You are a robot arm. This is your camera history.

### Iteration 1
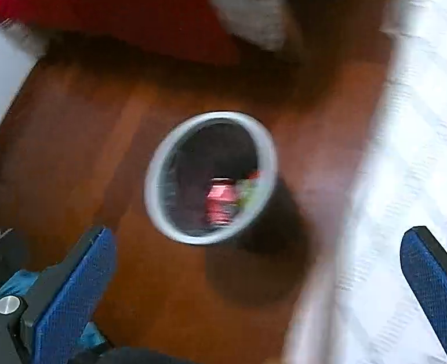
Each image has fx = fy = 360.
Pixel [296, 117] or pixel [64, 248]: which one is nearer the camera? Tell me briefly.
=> Pixel [296, 117].
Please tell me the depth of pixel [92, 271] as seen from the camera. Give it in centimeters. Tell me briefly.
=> Depth: 10.1 cm.
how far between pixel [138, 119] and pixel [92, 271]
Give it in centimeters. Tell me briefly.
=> 113.6 cm or so.

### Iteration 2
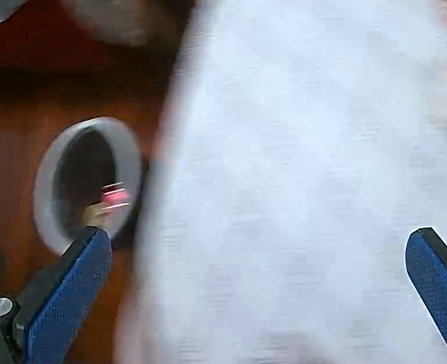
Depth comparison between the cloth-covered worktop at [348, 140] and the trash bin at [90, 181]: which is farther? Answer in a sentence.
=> I'd go with the trash bin.
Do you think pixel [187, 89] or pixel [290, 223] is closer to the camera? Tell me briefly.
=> Going with pixel [290, 223].
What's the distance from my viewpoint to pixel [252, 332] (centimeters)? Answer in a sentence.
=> I'd estimate 25.0 cm.
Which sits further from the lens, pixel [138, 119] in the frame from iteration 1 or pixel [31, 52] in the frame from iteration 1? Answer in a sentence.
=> Pixel [31, 52] in the frame from iteration 1 lies farther out.
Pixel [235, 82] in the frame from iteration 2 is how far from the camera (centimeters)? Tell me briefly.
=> Approximately 30.9 cm.
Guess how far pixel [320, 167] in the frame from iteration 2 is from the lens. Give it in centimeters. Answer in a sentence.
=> The camera is 25.8 cm from pixel [320, 167] in the frame from iteration 2.
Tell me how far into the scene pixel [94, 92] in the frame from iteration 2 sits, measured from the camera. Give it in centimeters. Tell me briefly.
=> Estimated at 106.5 cm.
